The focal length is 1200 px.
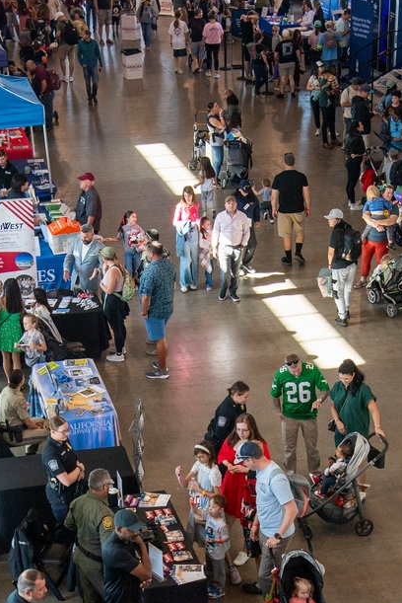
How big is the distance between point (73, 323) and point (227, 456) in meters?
3.95

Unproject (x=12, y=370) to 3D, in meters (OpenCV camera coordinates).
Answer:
(-1.79, 0.66, 11.44)

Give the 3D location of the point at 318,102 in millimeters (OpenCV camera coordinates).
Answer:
(1997, -3326, 20835)

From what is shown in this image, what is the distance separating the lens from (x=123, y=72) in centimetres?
2669

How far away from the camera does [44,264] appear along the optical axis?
13542 mm

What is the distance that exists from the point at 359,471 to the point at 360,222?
26.8 ft

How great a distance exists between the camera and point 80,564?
7.84m

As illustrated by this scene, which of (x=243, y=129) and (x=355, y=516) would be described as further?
(x=243, y=129)

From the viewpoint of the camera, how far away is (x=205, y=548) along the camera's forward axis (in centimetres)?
850

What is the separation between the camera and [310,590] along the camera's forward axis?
7030 mm

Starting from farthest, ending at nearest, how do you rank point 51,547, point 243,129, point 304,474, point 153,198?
point 243,129 > point 153,198 > point 304,474 > point 51,547

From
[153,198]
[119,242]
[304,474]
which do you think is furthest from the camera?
[153,198]

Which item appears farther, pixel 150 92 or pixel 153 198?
pixel 150 92

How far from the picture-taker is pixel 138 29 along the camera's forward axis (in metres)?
29.6

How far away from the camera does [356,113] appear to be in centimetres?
1911

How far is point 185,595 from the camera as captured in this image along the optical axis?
7.72 m

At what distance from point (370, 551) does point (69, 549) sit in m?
2.31

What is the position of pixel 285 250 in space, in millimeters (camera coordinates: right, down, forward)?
(1083, -642, 15572)

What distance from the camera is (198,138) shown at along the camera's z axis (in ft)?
58.9

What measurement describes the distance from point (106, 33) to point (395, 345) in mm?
19107

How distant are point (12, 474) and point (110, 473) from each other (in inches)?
31.8

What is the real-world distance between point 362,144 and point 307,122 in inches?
243

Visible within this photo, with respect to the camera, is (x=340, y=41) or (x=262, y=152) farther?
(x=340, y=41)
